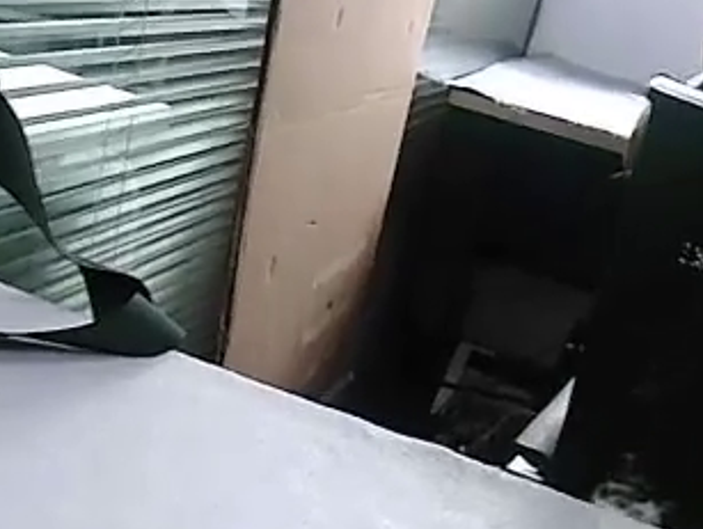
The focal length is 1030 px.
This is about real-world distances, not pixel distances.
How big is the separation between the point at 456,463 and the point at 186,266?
22.51 inches

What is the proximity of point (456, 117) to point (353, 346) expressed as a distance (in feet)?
1.431

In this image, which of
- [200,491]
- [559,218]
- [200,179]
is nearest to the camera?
[200,491]

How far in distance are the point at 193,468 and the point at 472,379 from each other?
4.843ft

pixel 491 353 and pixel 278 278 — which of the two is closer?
pixel 278 278

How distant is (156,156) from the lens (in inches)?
36.80

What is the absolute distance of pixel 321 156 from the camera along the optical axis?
3.906ft

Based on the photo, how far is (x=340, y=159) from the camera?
1245 millimetres

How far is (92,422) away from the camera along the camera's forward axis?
479 mm

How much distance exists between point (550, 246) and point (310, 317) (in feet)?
2.256

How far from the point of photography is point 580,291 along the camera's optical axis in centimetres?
185.5

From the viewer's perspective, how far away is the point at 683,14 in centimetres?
193.0

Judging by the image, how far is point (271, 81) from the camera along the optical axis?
1.017 meters

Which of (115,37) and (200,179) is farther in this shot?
(200,179)

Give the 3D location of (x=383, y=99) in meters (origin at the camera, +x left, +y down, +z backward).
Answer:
(-0.040, -0.204, -1.317)

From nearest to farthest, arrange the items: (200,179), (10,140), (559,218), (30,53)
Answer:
(10,140), (30,53), (200,179), (559,218)

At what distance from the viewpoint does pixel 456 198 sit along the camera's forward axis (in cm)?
179.4

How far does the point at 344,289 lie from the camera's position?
139.8 cm

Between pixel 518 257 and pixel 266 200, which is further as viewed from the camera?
pixel 518 257

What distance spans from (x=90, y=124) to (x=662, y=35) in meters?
1.388

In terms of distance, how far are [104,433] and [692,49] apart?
170.5 centimetres

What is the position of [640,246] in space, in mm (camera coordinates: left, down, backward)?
(-158, -10, -569)

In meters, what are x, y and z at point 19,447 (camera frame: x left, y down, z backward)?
(0.145, 0.080, -0.447)
